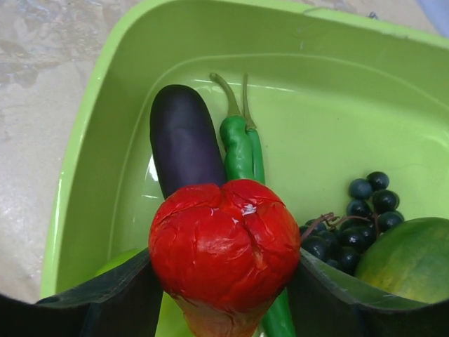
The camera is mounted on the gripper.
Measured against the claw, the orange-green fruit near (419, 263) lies right.
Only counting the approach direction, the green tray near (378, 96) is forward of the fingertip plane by 163 mm.
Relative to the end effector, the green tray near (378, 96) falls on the right.
